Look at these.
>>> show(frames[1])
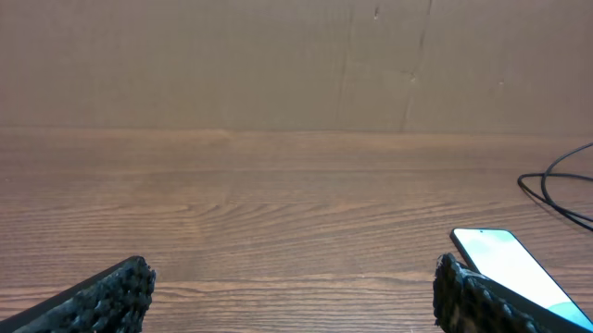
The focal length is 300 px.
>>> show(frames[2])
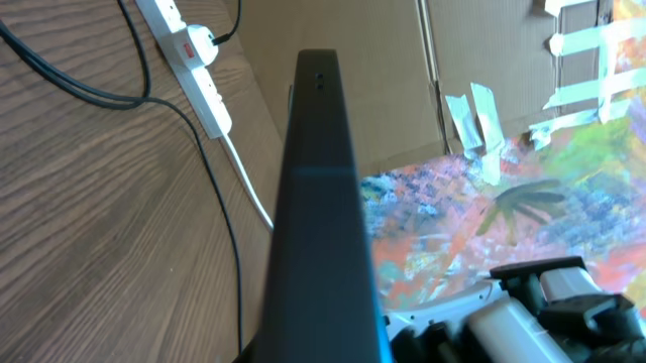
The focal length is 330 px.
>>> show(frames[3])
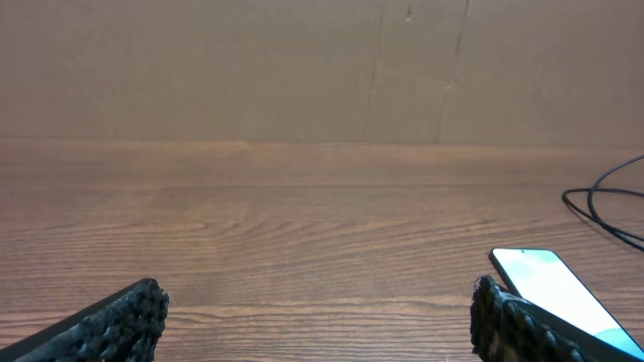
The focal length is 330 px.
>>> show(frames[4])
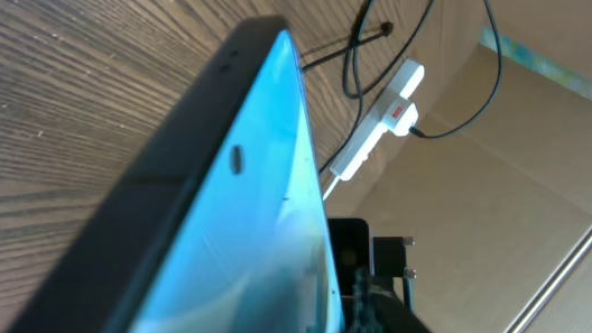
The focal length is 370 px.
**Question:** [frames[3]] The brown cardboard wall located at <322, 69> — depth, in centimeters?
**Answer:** Close to 57.0 cm.

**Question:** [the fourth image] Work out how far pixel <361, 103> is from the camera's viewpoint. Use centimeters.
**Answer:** 48.0 cm or so.

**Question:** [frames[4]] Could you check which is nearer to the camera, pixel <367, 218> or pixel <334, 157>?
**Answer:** Should be pixel <334, 157>.

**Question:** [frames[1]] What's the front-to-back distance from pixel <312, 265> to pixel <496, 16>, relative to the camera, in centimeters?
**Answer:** 24.3 cm more distance.

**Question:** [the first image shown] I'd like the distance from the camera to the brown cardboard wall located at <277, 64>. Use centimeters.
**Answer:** That's 56.7 cm.

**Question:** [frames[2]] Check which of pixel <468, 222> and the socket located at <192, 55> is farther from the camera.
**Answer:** Farther: pixel <468, 222>

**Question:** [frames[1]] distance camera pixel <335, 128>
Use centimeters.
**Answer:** Maybe 63.8 cm.

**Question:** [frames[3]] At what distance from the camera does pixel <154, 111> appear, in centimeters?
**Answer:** Pixel <154, 111> sits about 57.6 cm away.

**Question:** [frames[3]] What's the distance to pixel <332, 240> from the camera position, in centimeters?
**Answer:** About 38.0 cm.

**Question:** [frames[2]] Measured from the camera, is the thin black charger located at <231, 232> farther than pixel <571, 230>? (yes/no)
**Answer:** No.

